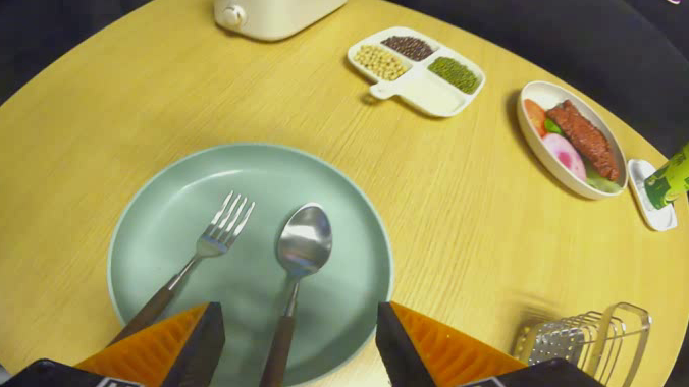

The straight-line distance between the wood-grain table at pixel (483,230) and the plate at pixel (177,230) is 26.2 centimeters.
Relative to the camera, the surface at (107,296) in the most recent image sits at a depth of 19.5 centimeters.
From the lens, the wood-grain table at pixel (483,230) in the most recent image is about 29.1 centimeters away.
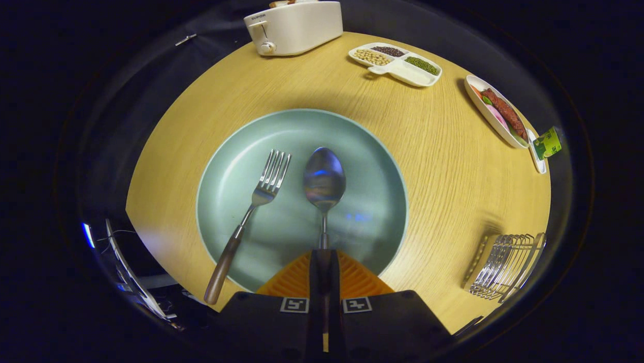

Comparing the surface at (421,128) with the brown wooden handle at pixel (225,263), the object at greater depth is the surface at (421,128).
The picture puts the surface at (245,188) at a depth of 16.4 centimeters.
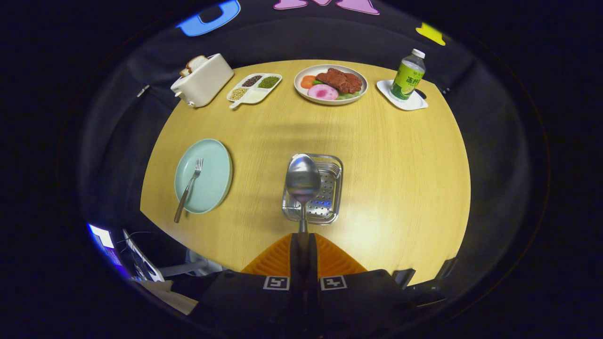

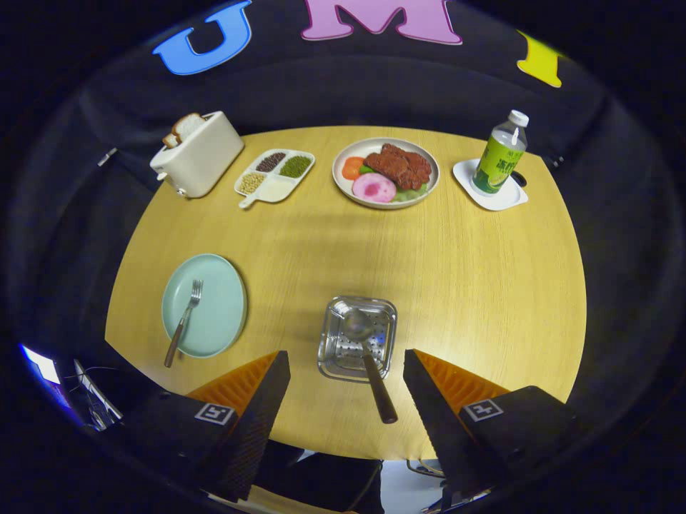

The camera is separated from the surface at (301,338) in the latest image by 32.7 centimeters.
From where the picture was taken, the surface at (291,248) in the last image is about 39.7 centimeters away.
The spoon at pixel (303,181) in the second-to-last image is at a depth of 14.8 centimeters.
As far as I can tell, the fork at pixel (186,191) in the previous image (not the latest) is 30.6 centimeters from the camera.
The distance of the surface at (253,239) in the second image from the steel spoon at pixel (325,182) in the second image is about 9.8 centimeters.
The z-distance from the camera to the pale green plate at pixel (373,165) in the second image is 15.4 centimeters.
